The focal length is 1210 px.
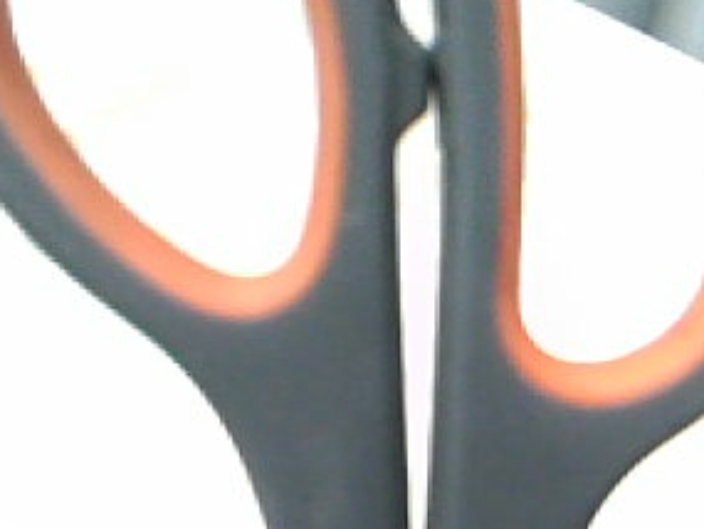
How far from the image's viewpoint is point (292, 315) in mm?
95

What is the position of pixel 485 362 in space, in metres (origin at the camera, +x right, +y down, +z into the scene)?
(0.011, 0.008, 0.095)

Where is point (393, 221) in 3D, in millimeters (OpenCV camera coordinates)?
(3, -3, 95)

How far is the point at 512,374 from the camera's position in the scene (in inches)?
3.75

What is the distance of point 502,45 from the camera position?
0.299 ft

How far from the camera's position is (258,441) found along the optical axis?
0.097 m

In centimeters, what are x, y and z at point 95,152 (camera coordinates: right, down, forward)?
(-9.5, -4.1, 45.8)

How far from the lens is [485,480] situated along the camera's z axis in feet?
0.320

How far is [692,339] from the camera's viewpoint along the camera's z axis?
0.314 ft

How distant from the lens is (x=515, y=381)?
0.096 metres

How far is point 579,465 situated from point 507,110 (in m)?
0.029

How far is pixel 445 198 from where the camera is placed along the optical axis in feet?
0.311

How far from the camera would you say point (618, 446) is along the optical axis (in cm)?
9.6
